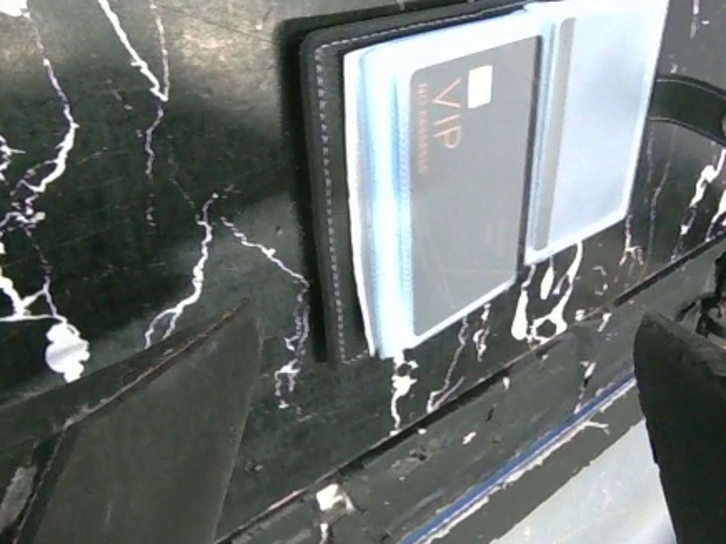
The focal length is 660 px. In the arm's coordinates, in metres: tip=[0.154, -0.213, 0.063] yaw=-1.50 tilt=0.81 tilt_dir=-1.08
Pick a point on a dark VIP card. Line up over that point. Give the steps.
Dark VIP card: at (472, 100)
Going straight down, the gripper lands at: (333, 241)
Offset right in the picture: about 0.045 m
Offset up in the picture: about 0.030 m
Picture right, in the arm's axes = (cos(yaw), sin(yaw)) = (cos(-1.50), sin(-1.50)) = (0.071, -0.997)
Picture up, in the arm's axes = (-sin(yaw), cos(yaw)) = (0.997, 0.071)
Move = offset right * picture right + offset up * picture up = 0.045 * (0.071, -0.997) + 0.030 * (0.997, 0.071) = (0.033, -0.043) m
New position = tip + move = (0.154, -0.213) + (0.033, -0.043) = (0.187, -0.256) m
Distance to move = sqrt(0.033^2 + (-0.043)^2) = 0.054 m
Lined up before moving (within 0.02 m)? 0.054 >= 0.02, so no
